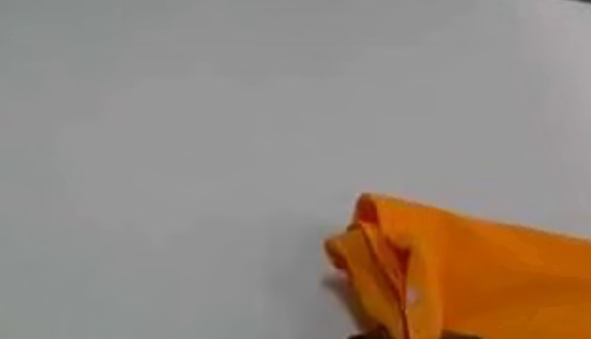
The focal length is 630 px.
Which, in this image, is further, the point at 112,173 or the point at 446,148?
the point at 446,148

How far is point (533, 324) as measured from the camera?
244 millimetres

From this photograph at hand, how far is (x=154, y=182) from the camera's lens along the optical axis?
288mm

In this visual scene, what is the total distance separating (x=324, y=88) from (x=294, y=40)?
66 mm

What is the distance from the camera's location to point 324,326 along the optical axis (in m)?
0.232

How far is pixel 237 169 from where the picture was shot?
305mm

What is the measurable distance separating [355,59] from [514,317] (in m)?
0.231

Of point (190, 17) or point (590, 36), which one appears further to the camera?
point (590, 36)

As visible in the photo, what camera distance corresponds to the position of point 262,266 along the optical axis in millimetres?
254

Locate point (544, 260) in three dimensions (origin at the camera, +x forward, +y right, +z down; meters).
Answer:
(0.262, 0.110, 0.040)

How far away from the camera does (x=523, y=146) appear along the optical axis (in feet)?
1.197

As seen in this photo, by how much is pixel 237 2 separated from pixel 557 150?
0.254 metres

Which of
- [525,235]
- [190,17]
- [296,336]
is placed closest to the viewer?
[296,336]

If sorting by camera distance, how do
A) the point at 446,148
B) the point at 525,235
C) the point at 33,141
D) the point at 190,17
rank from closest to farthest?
the point at 525,235, the point at 33,141, the point at 446,148, the point at 190,17

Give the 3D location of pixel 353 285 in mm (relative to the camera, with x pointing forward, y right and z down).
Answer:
(249, 24, 46)

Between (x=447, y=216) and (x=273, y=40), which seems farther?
(x=273, y=40)

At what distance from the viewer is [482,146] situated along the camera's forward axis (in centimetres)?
35.7

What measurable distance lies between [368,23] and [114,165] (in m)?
0.261

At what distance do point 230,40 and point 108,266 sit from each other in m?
0.217

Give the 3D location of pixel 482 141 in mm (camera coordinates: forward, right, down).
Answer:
(363, 112, -17)

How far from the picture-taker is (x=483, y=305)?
0.252m

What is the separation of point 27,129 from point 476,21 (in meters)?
0.375

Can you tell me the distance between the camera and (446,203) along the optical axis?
1.001 feet
